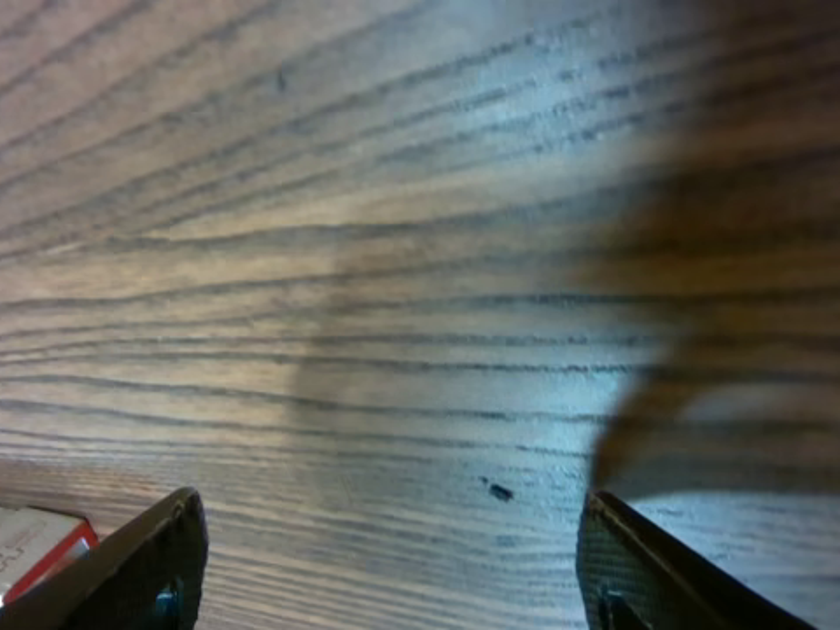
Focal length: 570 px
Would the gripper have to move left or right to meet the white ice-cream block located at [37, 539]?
left
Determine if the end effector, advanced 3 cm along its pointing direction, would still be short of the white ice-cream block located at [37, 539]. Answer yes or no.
yes
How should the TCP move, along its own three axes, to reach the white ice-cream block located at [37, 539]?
left 10.7 cm, down 6.2 cm, forward 5.4 cm
